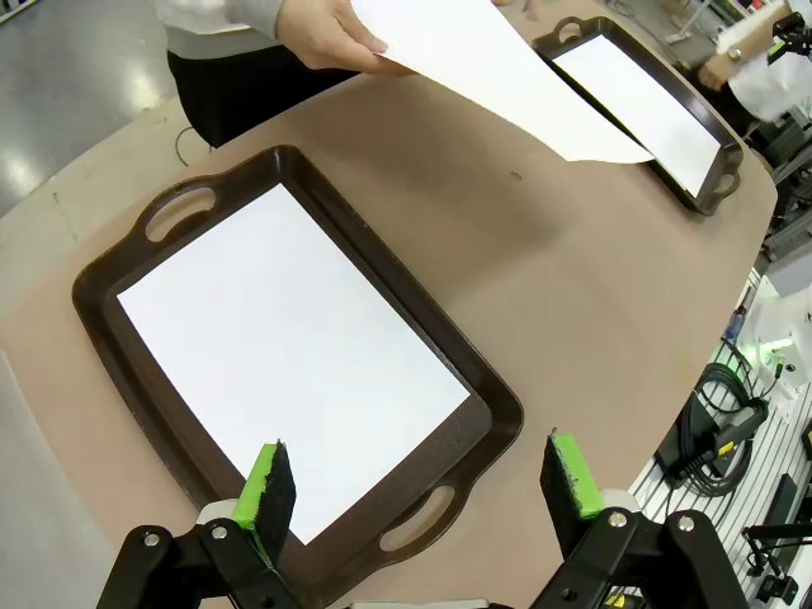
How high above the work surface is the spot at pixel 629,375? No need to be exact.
Approximately 0 cm.
